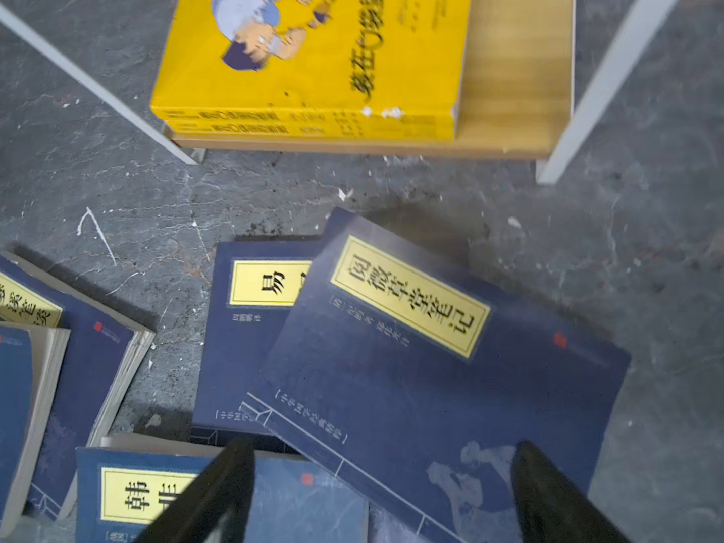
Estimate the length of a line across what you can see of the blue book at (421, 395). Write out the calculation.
True size: about 18.2 cm
Edges: (283, 327), (591, 479)
Size in the image = sqrt((591 - 283)^2 + (479 - 327)^2) = 343 px
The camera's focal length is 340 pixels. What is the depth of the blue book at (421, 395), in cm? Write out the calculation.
Distance from the camera = focal length * true size / size in the image = 340 * 18.2 / 343 = 18.0 cm
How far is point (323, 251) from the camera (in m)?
0.205
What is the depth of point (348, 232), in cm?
20.2
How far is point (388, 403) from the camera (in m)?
0.192
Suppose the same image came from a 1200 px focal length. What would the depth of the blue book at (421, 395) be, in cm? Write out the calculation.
Distance from the camera = focal length * true size / size in the image = 1200 * 18.2 / 343 = 63.7 cm
